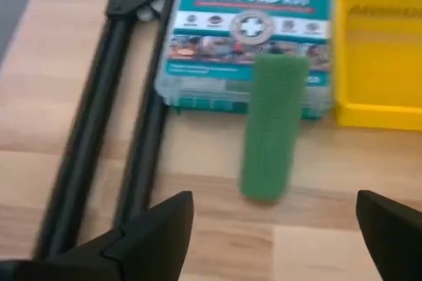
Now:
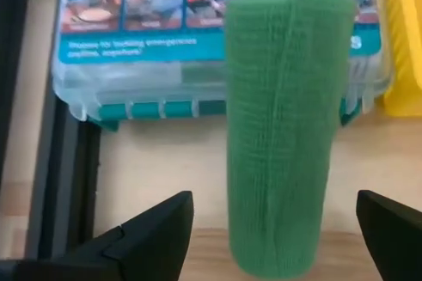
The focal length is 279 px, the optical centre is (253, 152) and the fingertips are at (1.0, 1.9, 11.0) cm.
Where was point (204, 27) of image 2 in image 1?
[241, 64]
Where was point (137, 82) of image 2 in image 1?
[202, 88]
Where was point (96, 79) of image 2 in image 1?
[181, 83]
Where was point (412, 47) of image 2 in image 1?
[342, 84]
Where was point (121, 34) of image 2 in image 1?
[198, 63]
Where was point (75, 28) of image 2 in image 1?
[174, 57]
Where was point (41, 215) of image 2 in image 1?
[132, 165]
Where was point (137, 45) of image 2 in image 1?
[205, 69]
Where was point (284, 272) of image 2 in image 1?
[267, 197]
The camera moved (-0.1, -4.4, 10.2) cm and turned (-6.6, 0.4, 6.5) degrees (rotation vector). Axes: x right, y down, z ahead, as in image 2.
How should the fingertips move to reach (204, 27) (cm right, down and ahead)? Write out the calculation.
Match in image 1: (241, 64)
Lens distortion: small
Without the rotation = (241, 64) rotated by (6.6, -0.4, -6.5) degrees = (226, 29)
Shift in x = 226 - 204 = 22 px
Pixels from centre = 226 - 253 = -27 px
Depth = (focal length * move right - pixels from centre * move ahead) / shift = (279 * (-0.1) - (-27) * 10.2) / 22 = (-27.9 - (-275.4)) / 22 = 247.5 / 22 = 11.2 cm
Right of the camera = (x - centre x) * depth / focal length = (204 - 253) * 11.2 / 279 = -2.0 cm
Down from the camera = (y - centre y) * depth / focal length = (27 - 152) * 11.2 / 279 = -5.0 cm
Offset = (right, down, depth) - fingertips = (-2.0, -5.0, 11.2) - (1.0, 1.9, 11.0) = (-3.0, -6.9, 0.2) cm
Between the fingers? no
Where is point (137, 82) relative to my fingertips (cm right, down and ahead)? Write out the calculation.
Match in image 1: (202, 88)
Lens distortion: small
Without the rotation = (202, 88) rotated by (6.6, -0.4, -6.5) degrees = (189, 60)
Shift in x = 189 - 137 = 52 px
Pixels from centre = 189 - 253 = -64 px
Depth = (focal length * move right - pixels from centre * move ahead) / shift = (279 * (-0.1) - (-64) * 10.2) / 52 = (-27.9 - (-652.8)) / 52 = 624.9 / 52 = 12.0 cm
Right of the camera = (x - centre x) * depth / focal length = (137 - 253) * 12.0 / 279 = -5.0 cm
Down from the camera = (y - centre y) * depth / focal length = (82 - 152) * 12.0 / 279 = -3.0 cm
Offset = (right, down, depth) - fingertips = (-5.0, -3.0, 12.0) - (1.0, 1.9, 11.0) = (-6.0, -4.9, 1.0) cm
Between the fingers? no
